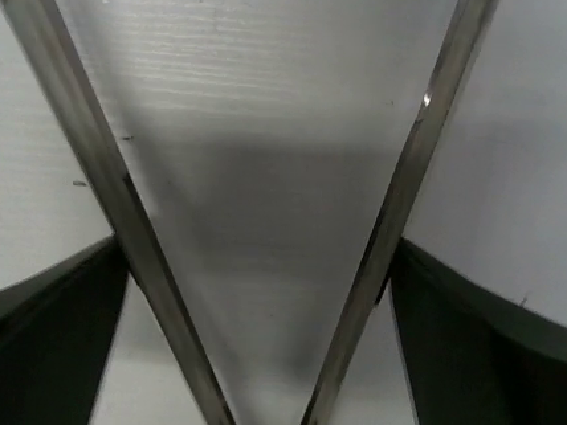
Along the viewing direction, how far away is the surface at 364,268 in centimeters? around 16.1 cm
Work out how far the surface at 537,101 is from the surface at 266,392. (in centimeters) around 13.1 cm
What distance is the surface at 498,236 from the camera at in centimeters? around 15.5 cm
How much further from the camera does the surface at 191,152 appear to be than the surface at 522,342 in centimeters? around 6.8 cm
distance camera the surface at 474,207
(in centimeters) around 15.1 cm
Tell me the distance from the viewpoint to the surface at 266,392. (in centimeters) around 19.0 cm
